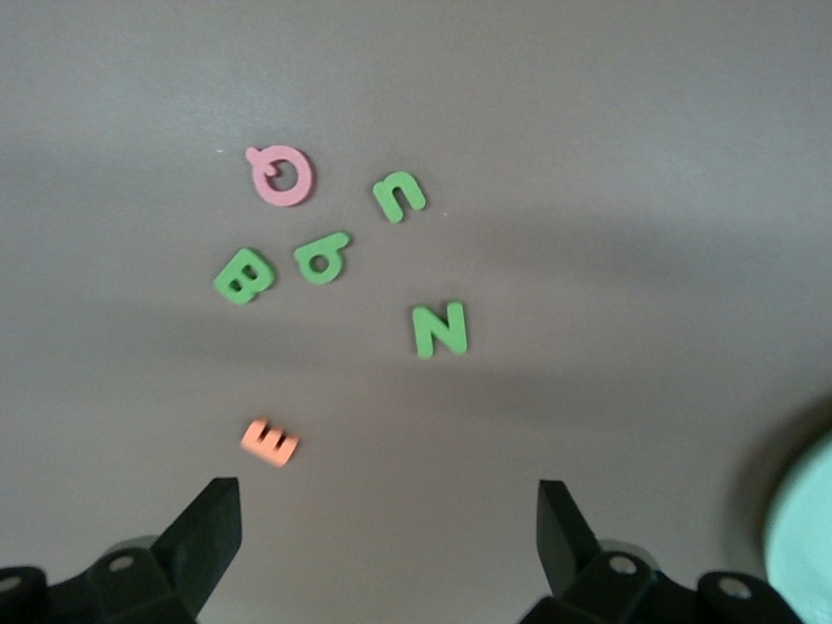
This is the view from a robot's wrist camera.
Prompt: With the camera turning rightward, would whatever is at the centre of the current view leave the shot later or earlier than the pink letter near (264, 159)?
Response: later

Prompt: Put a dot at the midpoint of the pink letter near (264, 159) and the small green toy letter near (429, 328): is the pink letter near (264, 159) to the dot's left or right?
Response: left

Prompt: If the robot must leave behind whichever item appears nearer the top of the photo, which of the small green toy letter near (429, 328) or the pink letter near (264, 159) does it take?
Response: the small green toy letter

